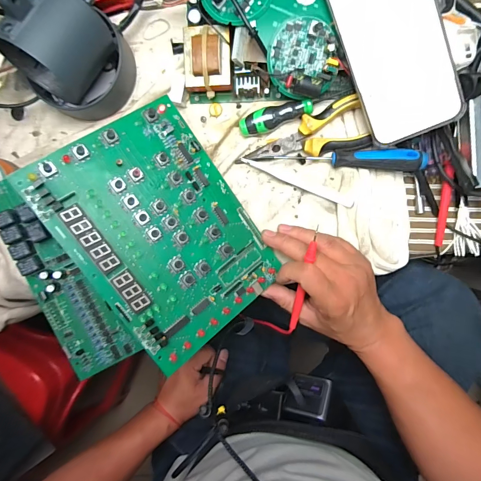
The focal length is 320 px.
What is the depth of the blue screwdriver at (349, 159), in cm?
33.8
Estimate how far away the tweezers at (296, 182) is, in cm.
35.2
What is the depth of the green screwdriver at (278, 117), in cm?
34.3
